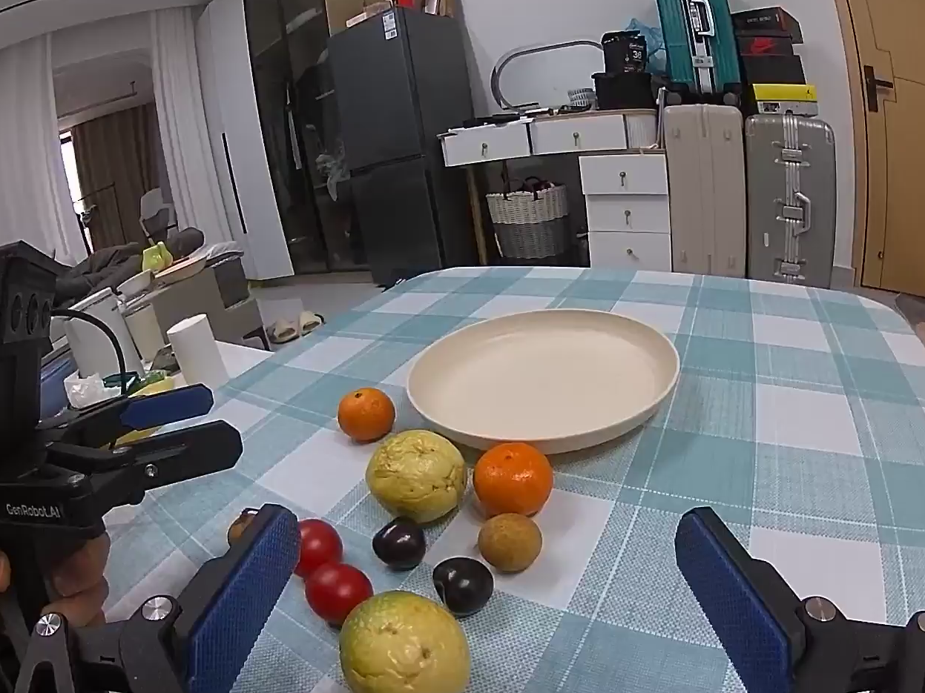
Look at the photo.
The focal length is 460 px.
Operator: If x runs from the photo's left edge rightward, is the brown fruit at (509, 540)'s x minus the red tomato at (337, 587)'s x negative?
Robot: no
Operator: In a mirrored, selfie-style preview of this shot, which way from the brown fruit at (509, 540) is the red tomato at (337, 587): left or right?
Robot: right
